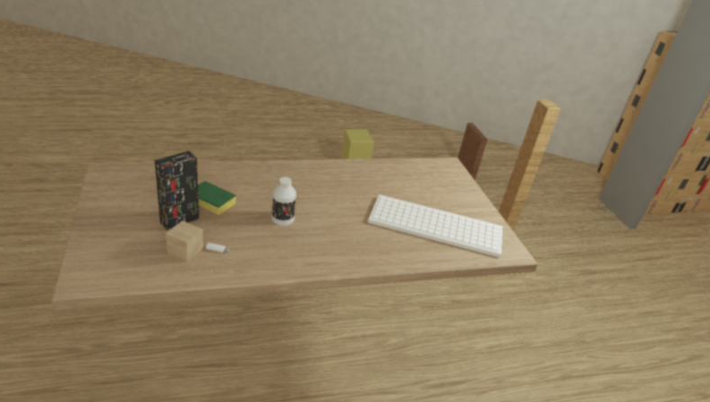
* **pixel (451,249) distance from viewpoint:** 143 cm
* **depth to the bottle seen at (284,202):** 138 cm
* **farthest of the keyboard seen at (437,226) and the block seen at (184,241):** the keyboard
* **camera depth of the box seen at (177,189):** 130 cm
